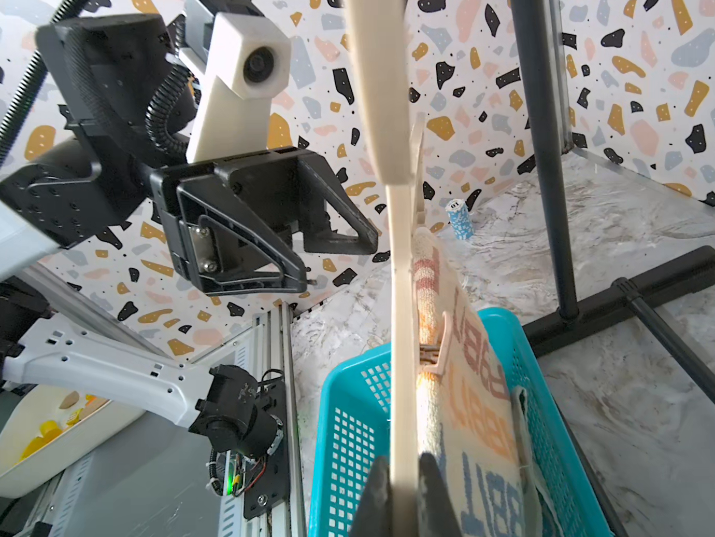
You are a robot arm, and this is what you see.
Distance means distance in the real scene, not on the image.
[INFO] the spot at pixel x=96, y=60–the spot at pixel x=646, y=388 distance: 56.3 cm
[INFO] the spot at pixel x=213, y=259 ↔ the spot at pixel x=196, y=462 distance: 55.1 cm
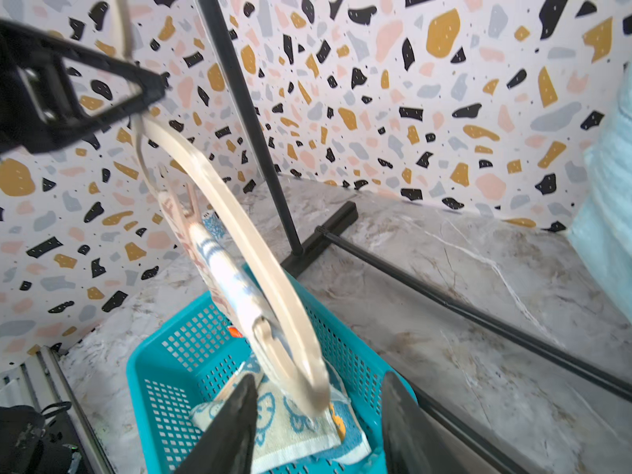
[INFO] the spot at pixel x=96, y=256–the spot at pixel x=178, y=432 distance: 49.5 cm
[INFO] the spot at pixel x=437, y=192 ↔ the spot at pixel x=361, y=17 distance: 38.9 cm
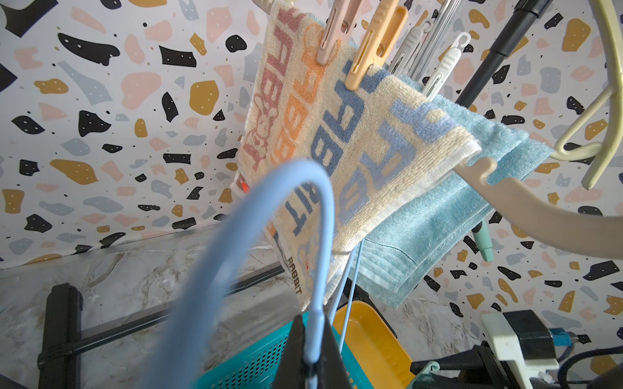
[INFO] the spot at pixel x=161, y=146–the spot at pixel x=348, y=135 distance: 39.1 cm
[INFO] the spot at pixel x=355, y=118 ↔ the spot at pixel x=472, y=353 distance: 31.1 cm
